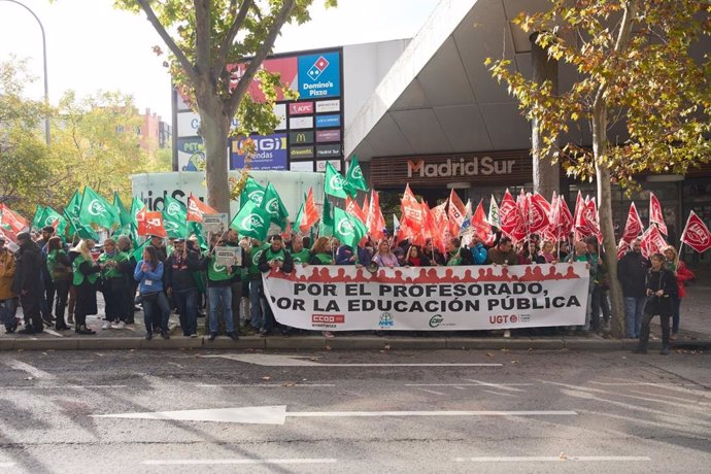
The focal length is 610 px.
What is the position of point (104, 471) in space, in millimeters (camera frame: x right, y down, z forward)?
(-1924, 1797, 4695)

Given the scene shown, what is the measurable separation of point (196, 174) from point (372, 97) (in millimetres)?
5987

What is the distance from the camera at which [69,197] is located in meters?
26.5

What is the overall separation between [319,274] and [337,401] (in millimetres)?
3971

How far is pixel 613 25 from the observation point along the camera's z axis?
43.1 feet

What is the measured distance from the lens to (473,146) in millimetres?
21141

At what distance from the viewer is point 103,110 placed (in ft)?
130

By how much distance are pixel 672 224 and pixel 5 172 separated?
23516mm

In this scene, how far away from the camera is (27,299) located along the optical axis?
10.6m

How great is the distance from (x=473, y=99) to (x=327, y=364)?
1089cm

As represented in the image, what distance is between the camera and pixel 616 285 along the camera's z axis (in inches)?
408

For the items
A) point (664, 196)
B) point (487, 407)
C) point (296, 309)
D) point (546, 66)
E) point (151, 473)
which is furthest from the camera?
point (664, 196)

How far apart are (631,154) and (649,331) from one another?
2.96m

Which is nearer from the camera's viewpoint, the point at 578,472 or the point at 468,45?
the point at 578,472

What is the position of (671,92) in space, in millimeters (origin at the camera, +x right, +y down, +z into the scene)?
(4944, -2266, 9586)

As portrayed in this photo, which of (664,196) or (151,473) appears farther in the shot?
(664,196)

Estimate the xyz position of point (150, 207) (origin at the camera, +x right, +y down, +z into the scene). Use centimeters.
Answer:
(-565, -81, 1691)

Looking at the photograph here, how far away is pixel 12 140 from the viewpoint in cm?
2281

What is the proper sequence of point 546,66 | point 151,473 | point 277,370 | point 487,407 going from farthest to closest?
point 546,66 → point 277,370 → point 487,407 → point 151,473

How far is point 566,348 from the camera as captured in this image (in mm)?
9938

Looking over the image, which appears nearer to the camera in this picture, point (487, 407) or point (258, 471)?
point (258, 471)

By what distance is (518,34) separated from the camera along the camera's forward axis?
525 inches

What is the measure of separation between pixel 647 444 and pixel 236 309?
7.08 m
